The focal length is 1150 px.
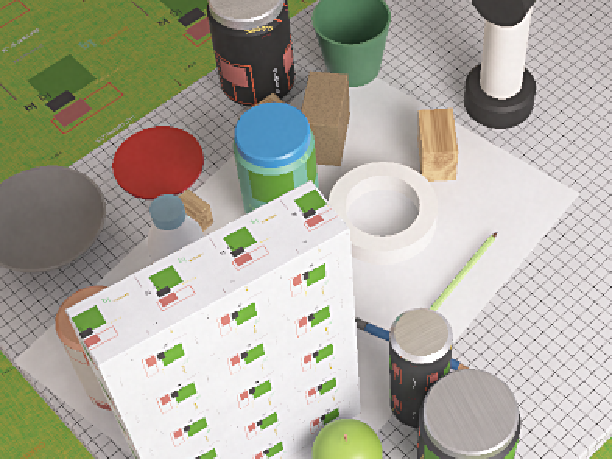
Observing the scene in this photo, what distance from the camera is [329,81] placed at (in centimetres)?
120.6

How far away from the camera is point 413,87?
1283 mm

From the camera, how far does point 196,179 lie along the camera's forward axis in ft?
4.028

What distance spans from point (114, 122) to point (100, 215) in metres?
1.295

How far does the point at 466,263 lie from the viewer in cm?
114.1

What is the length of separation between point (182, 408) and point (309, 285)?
136 millimetres

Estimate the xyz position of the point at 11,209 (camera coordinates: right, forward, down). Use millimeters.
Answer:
(-303, 1205, -21)

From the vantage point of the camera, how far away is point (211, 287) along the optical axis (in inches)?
31.25

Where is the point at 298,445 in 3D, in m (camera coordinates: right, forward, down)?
(-0.007, 1.033, 0.195)

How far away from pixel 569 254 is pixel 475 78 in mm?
226

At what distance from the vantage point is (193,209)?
1166mm

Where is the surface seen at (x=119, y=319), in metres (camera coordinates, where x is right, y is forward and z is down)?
(-0.126, 0.784, 0.061)

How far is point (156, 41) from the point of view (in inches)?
101.12

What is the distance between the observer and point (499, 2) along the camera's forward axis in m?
1.099

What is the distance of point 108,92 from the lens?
249.0cm
